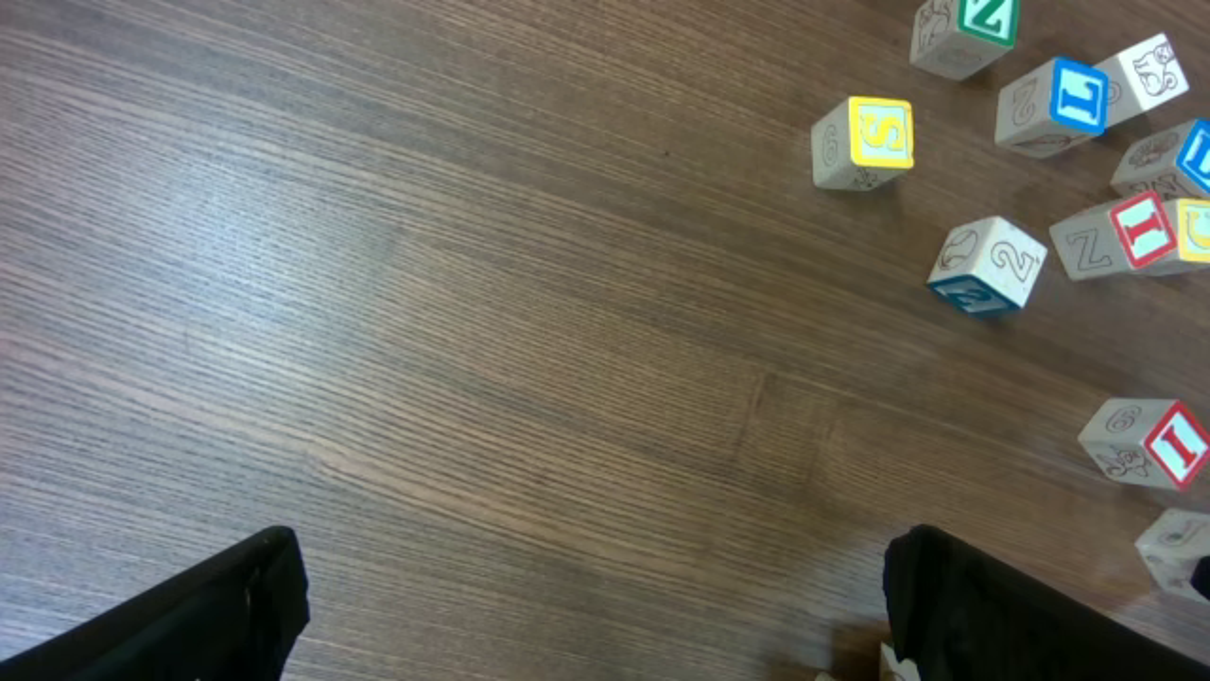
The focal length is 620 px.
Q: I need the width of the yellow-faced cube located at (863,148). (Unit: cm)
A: About 4.1 cm.
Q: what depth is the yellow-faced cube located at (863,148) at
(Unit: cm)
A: About 25.1 cm.
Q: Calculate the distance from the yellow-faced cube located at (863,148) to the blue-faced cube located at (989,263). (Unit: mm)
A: About 75 mm.
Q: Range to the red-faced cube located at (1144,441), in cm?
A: About 26.7 cm.
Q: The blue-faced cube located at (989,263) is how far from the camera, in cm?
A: About 26.0 cm.
